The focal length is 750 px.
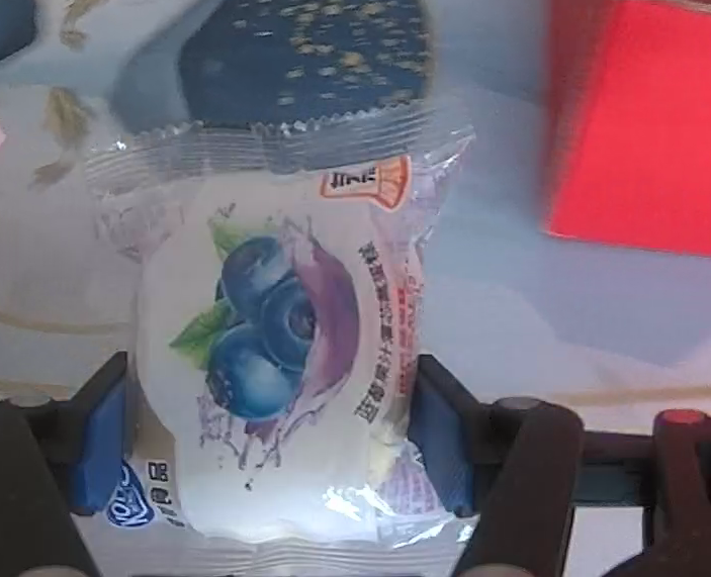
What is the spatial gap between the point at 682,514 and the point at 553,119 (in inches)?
8.08

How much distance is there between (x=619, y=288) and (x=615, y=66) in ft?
0.298

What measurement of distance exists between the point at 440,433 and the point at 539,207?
0.532 feet

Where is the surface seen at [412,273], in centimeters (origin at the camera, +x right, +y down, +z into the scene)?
(0.9, -0.2, 11.4)

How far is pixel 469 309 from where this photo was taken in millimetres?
235

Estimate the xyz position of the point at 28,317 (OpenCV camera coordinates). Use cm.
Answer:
(-11.1, 1.2, 24.2)

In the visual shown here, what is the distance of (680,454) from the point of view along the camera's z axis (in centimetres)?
8.2

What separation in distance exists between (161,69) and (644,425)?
8.76 inches

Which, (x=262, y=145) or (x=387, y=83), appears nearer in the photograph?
(x=262, y=145)

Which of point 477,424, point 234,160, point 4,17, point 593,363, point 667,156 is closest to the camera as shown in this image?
point 477,424

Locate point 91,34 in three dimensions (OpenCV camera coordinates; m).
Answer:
(-0.114, -0.109, 0.299)

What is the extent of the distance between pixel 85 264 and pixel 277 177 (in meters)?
0.158

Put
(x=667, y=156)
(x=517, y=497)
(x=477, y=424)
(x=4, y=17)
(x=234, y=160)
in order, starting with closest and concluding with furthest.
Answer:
(x=517, y=497) → (x=477, y=424) → (x=234, y=160) → (x=667, y=156) → (x=4, y=17)

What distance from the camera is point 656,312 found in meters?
0.230

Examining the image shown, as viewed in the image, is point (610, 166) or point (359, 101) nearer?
point (610, 166)

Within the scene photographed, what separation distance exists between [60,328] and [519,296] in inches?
5.95

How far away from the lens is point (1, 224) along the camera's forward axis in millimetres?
259

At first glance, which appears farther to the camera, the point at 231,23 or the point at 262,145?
the point at 231,23

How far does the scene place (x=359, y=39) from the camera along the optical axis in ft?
0.936

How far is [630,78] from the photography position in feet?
0.546

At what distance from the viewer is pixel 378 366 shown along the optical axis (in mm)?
107

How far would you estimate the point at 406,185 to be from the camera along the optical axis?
0.118 meters

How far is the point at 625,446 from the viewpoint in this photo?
0.301 feet
